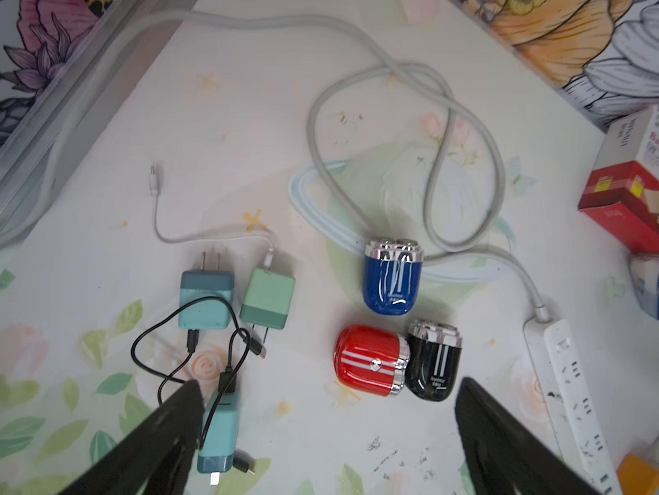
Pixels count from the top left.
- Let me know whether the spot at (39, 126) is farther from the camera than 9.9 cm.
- yes
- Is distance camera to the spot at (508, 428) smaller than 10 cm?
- yes
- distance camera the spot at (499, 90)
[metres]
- Relative to the camera, the spot at (499, 90) sits at a depth of 0.340 m.
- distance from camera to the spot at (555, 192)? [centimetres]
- Measured from the camera, the spot at (555, 192) is 35.0 cm away.
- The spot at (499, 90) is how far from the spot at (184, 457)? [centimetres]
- Measured point to point, the spot at (184, 457) and the spot at (499, 90) are 43.6 cm apart.
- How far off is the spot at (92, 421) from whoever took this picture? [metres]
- The spot at (92, 421) lies at roughly 0.241 m from the camera.
